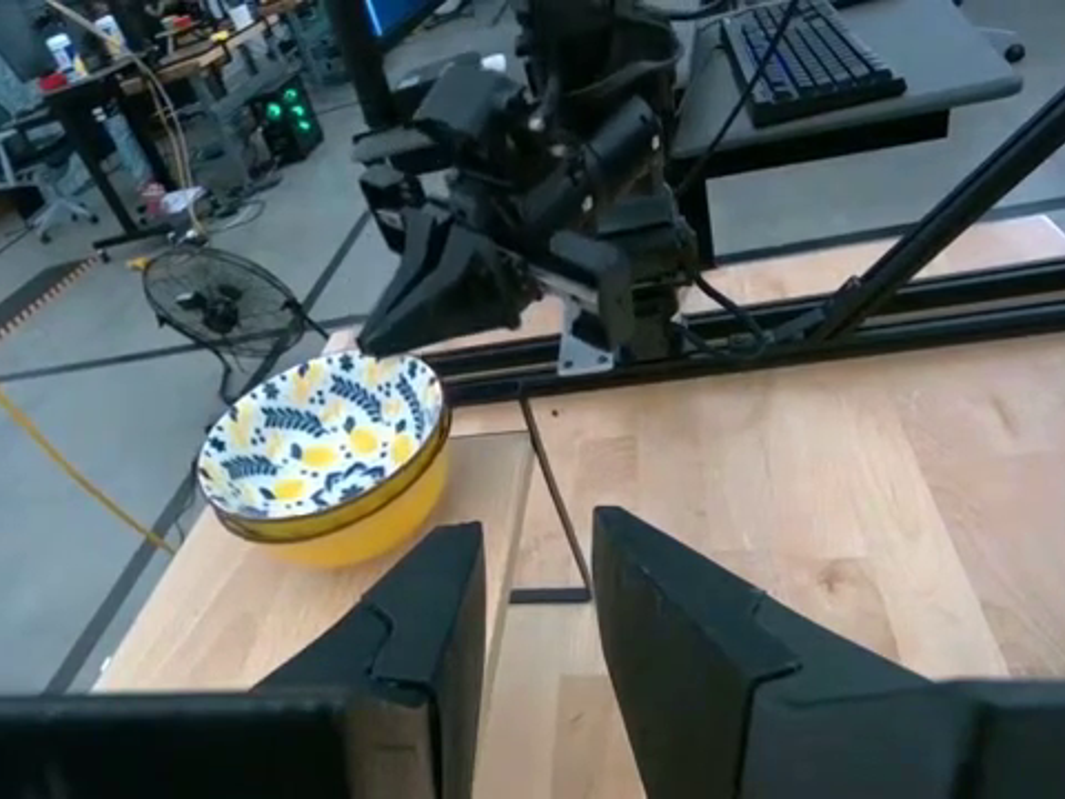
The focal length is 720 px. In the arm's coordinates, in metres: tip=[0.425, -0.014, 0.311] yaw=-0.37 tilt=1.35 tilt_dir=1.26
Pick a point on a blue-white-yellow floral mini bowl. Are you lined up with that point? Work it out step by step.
Blue-white-yellow floral mini bowl: pixel (331, 436)
Spot straight below the gripper: below the image
Gap right in the image ≈ -0.115 m
Gap up in the image ≈ 0.228 m
Image right, in the arm's axes = (cos(yaw), sin(yaw)) = (cos(-0.37), sin(-0.37)) = (0.932, -0.362)
Image up, in the arm's axes = (-sin(yaw), cos(yaw)) = (0.362, 0.932)
Move = gap right × image right + gap up × image up = -0.115 × (0.932, -0.362) + 0.228 × (0.362, 0.932) = (-0.025, 0.254) m
New position = tip + move = (0.425, -0.014) + (-0.025, 0.254) = (0.400, 0.240) m
Distance to move = √((-0.025)² + 0.254²) = 0.255 m
Lined up (within 0.02 m)? 0.255 ≥ 0.02, so no
